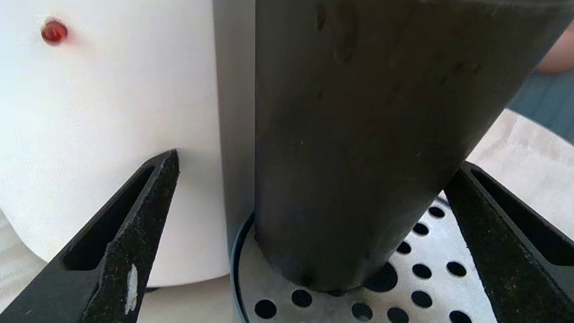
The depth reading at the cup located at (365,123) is 7.6 centimetres.
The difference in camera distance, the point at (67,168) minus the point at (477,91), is 5.2 centimetres.
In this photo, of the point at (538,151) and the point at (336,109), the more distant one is the point at (538,151).
